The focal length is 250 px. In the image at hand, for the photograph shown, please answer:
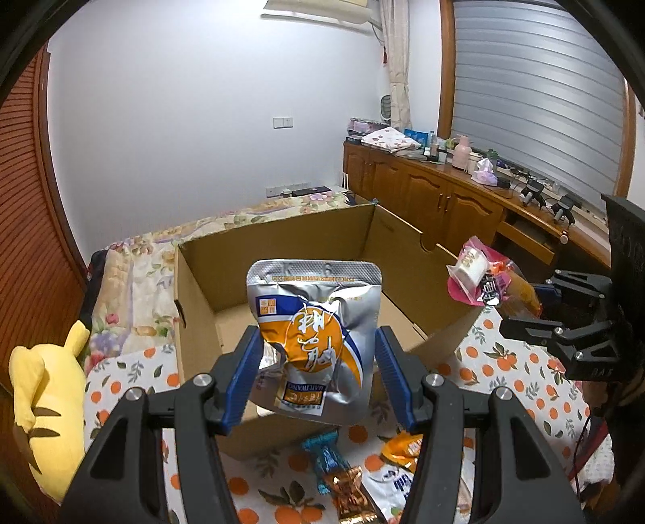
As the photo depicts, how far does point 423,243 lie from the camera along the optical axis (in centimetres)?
31.3

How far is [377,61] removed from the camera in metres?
1.686

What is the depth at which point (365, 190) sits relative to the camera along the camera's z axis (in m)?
2.052

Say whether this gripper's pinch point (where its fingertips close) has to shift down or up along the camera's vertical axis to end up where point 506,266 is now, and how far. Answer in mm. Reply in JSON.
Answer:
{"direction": "up", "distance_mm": 36}

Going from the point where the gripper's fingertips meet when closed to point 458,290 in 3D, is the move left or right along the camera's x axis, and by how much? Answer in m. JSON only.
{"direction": "right", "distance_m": 0.103}

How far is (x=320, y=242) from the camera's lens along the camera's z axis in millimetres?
375

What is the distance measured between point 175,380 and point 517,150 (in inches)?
76.96

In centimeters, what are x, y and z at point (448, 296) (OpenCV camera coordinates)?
(16.1, 3.6, 28.3)

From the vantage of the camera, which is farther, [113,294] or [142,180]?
[142,180]

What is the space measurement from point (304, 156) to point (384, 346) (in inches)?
85.18

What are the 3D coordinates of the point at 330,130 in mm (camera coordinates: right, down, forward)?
(88, -1217, 1958)

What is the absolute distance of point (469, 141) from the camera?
1291 millimetres

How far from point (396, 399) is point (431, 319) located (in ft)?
0.878

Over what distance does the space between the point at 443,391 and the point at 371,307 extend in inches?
2.20

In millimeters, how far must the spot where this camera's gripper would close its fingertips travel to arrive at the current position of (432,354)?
152

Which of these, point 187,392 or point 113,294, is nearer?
point 187,392

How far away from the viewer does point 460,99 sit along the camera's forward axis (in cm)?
132.5

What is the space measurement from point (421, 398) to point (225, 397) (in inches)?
2.52

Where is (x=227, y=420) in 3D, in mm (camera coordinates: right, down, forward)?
(-29, 48, 63)

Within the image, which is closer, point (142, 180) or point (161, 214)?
point (142, 180)

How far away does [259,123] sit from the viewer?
1651mm

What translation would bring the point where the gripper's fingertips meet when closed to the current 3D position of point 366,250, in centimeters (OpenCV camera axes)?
(7.8, -6.5, 28.9)

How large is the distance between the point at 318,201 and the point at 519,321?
1.346 metres

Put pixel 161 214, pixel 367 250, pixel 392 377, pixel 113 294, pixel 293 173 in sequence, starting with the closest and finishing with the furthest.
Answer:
pixel 392 377 < pixel 367 250 < pixel 113 294 < pixel 161 214 < pixel 293 173

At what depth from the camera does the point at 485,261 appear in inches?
6.52

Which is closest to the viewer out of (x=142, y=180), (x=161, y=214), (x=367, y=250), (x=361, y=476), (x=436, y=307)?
(x=361, y=476)

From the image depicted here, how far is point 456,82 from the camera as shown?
127.7cm
